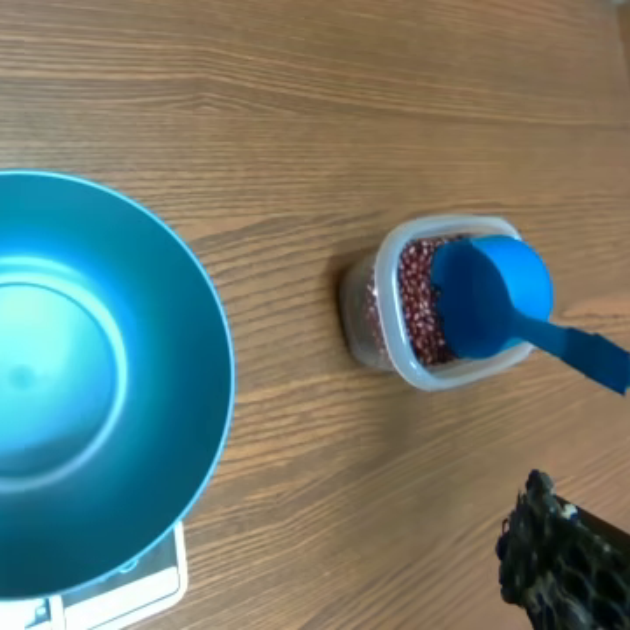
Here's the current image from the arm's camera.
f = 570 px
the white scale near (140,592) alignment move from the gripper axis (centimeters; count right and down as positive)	(-6.2, 21.1)
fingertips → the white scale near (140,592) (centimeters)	26.5
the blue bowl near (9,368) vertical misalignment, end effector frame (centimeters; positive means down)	7.7
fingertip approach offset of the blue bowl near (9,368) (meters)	0.173
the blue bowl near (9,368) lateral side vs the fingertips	left
